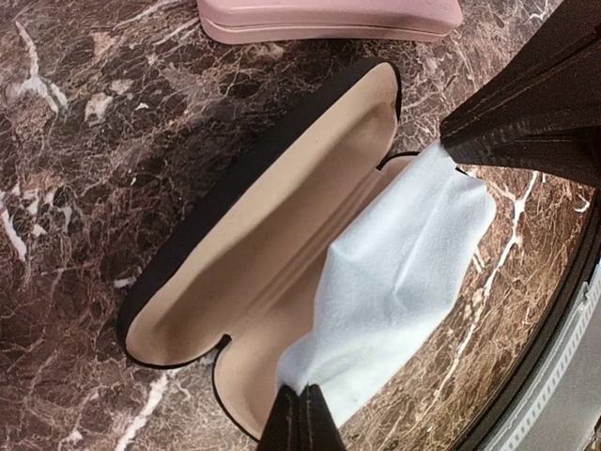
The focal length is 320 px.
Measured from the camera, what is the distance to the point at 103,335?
0.127 metres

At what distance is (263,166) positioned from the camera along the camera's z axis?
98 mm

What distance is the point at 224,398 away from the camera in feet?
0.408

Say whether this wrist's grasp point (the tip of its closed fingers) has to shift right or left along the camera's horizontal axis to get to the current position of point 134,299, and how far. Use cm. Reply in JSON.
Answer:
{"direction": "left", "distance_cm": 5.0}

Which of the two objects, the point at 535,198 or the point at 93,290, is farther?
the point at 535,198

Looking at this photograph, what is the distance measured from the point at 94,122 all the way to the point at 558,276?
38.9 cm

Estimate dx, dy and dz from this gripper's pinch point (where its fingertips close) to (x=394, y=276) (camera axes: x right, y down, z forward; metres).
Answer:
(0.036, -0.035, 0.022)

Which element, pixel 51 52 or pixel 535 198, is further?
pixel 535 198

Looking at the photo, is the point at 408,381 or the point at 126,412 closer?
the point at 126,412

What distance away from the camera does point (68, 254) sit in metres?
0.122

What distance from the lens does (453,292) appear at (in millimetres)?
115

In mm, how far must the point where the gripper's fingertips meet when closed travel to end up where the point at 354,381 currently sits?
20

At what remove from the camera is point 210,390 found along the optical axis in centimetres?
14.3

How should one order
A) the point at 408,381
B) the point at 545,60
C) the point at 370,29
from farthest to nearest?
the point at 408,381 → the point at 370,29 → the point at 545,60

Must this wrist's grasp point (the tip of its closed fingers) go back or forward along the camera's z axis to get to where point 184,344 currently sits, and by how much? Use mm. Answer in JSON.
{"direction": "forward", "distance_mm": 29}

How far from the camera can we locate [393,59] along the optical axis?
6.90 inches

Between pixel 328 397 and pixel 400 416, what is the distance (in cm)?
12.4

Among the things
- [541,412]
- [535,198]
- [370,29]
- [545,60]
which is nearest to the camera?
[545,60]

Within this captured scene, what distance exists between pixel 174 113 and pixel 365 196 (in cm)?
10.1

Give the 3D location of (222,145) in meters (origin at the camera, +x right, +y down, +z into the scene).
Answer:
(-0.033, -0.038, 0.144)

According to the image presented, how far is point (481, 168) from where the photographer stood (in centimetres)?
19.9

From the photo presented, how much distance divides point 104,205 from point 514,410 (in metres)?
0.366

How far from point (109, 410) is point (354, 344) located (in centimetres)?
12.8

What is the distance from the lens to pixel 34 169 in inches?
4.54

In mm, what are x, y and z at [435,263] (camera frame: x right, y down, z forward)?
(56, 15, 119)

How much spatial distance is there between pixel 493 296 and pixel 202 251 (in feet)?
0.702

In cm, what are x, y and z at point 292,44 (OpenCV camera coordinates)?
(0.0, -9.8, 15.5)
